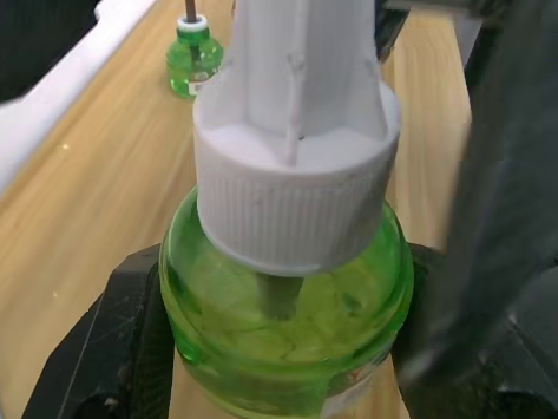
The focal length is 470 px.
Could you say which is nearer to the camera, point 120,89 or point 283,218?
point 283,218

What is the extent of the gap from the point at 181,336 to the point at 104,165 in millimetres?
244

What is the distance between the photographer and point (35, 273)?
0.229 metres

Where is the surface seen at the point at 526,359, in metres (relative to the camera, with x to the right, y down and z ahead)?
(0.033, 0.020, 0.064)

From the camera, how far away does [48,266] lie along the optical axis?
0.763 ft

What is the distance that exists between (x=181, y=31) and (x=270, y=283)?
0.290 m

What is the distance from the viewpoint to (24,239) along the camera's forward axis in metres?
0.244

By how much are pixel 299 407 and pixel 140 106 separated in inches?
11.86

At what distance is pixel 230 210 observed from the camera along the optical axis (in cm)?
5.5

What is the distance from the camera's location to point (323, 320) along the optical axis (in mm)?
66

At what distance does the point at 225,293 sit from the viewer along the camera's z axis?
0.214 ft

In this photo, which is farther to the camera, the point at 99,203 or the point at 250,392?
the point at 99,203

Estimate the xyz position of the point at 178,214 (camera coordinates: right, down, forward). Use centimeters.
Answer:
(-1.6, 0.1, 7.2)

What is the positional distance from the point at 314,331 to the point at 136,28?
15.49 inches

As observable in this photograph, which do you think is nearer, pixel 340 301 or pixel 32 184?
pixel 340 301

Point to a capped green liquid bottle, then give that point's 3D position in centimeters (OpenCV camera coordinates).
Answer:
[283,323], at (0.1, 1.6, 6.5)

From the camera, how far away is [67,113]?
0.997 feet

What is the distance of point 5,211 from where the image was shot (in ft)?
0.800
